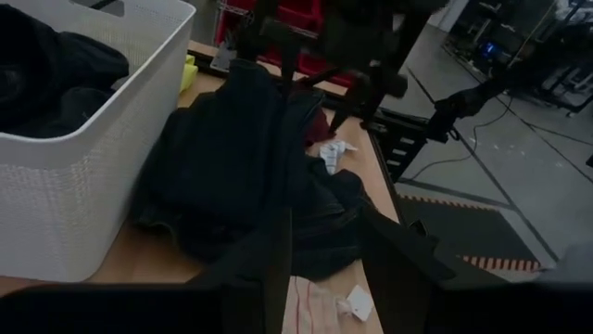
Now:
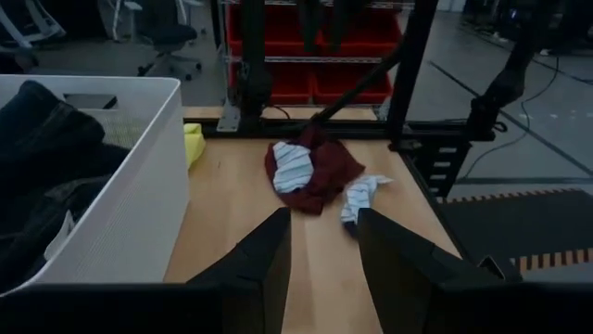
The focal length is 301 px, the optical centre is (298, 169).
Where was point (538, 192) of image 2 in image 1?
[466, 206]
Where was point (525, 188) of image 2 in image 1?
[456, 200]
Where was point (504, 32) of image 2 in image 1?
[478, 62]
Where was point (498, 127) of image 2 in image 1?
[452, 133]
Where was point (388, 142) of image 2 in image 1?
[360, 120]
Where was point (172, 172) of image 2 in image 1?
[176, 84]
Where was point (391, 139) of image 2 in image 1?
[363, 119]
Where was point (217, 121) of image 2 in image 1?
[211, 58]
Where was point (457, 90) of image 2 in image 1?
[425, 102]
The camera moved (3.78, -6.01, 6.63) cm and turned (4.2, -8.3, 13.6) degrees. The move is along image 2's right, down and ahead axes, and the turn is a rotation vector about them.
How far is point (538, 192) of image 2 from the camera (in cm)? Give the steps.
Same point in image 1: (466, 206)
Lens distortion: small
Corrected for the turn = (466, 206) rotated by (-4.2, 8.3, -13.6) degrees = (537, 183)
Shift in y = 183 − 192 = -9 px, too small to triangulate
Depth ≈ 186.5 cm
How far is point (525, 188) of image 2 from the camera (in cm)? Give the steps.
Same point in image 1: (456, 200)
Lens distortion: small
Corrected for the turn = (456, 200) rotated by (-4.2, 8.3, -13.6) degrees = (524, 179)
Shift in y = 179 − 188 = -9 px, too small to triangulate
Depth ≈ 194.6 cm
